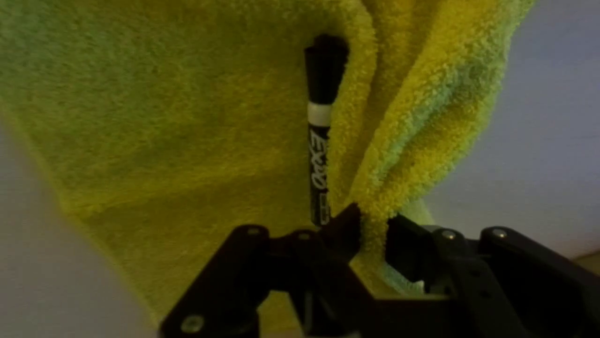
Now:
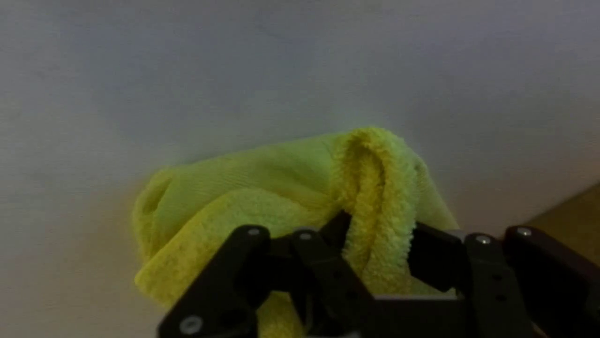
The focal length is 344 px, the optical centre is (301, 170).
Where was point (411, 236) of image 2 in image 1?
on the gripper
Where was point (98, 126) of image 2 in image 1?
out of view
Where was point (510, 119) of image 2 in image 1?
hidden
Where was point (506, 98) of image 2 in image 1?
hidden
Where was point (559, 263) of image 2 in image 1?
on the gripper
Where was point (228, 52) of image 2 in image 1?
[107, 147]
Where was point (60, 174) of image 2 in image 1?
out of view
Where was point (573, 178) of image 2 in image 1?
hidden
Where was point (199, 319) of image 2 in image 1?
on the gripper
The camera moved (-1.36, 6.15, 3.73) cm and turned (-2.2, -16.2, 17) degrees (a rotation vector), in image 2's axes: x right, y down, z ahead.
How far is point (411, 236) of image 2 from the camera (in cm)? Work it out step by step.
Match in image 1: it moves with the camera, so can't triangulate
Depth ≈ 13.2 cm
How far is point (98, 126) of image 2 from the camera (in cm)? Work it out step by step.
Match in image 1: out of view, so can't triangulate
Depth ≈ 19.3 cm
